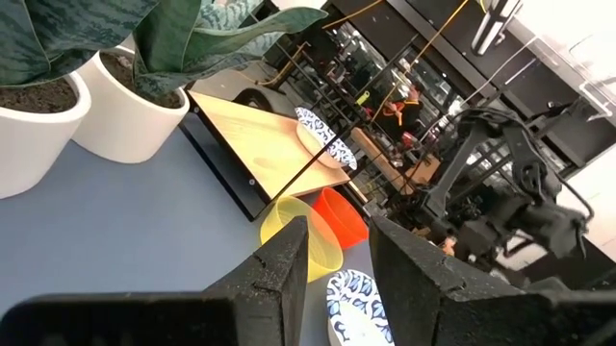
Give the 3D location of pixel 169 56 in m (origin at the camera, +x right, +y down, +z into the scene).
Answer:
(-0.113, -0.096, 0.248)

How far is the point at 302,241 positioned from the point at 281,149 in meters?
0.422

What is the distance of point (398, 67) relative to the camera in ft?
9.411

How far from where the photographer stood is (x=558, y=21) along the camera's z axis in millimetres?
2095

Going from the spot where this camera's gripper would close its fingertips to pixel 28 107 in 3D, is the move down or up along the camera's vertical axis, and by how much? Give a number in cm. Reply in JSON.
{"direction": "up", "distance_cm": 5.8}

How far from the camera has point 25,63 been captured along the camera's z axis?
16.3 cm

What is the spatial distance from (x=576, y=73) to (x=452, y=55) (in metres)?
0.878

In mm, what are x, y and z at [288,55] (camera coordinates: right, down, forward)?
(-217, -1148, 2960)

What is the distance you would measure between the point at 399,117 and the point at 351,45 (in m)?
0.864

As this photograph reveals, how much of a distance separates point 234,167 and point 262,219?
8.5 centimetres

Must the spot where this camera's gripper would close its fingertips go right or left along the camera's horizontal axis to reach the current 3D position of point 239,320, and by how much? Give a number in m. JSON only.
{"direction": "left", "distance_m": 0.019}

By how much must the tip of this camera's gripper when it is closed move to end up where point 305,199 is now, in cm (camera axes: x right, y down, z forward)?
(-1.9, 2.1, 41.8)

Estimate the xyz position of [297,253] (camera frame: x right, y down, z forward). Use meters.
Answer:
(-0.003, 0.019, 0.078)

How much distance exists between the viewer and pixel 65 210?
22.0 centimetres

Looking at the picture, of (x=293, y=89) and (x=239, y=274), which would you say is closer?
(x=239, y=274)

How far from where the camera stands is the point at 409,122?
9.202ft

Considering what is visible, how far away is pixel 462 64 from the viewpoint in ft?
8.681

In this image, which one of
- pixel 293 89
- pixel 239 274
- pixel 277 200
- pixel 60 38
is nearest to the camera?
pixel 239 274

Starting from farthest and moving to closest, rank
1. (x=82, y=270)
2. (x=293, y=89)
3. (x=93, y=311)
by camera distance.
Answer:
(x=293, y=89) → (x=82, y=270) → (x=93, y=311)

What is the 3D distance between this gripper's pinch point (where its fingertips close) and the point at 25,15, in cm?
16.8

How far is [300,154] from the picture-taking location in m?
0.554

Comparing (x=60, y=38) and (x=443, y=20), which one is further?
(x=443, y=20)

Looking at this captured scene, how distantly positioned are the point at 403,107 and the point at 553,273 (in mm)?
1684

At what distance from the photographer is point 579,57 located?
211.6 cm

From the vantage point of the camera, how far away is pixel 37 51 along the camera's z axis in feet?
0.513

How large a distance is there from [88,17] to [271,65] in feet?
10.332

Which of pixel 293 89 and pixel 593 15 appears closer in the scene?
pixel 593 15
